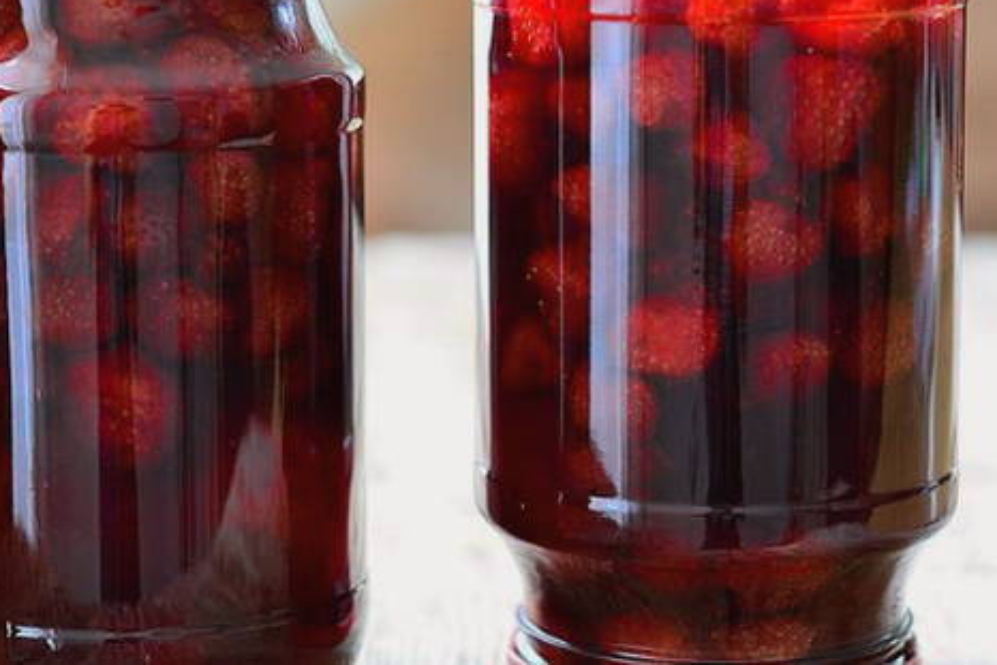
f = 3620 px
**Question:** Sanity check: how long is the red strawberry in syrup at (516, 131) really?
**Answer:** The estimated length of the red strawberry in syrup at (516, 131) is 25 mm.

**Question:** How far into the scene is the red strawberry in syrup at (516, 131), counting from the camera?
**Answer:** In this image, the depth of the red strawberry in syrup at (516, 131) is roughly 767 mm.

